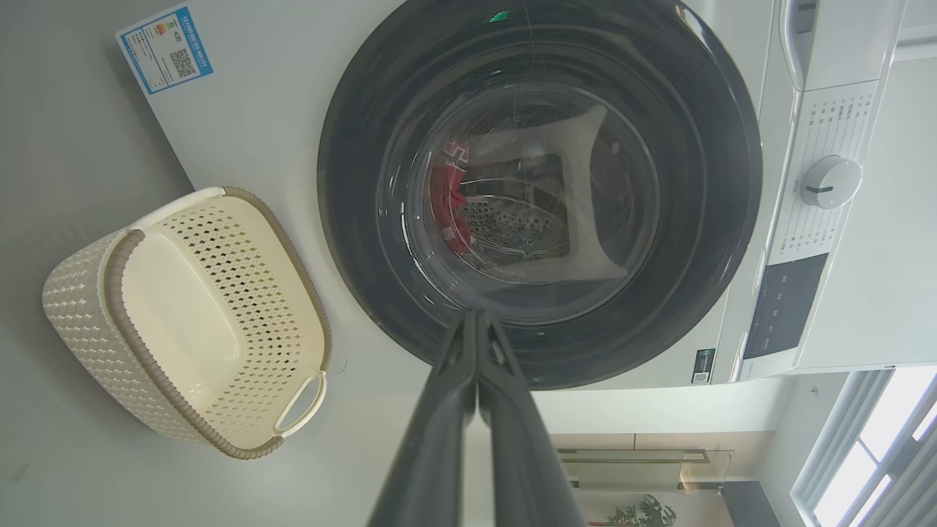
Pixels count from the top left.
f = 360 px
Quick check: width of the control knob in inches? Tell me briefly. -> 2.0 inches wide.
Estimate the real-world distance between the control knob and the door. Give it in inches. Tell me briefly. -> 19.5 inches
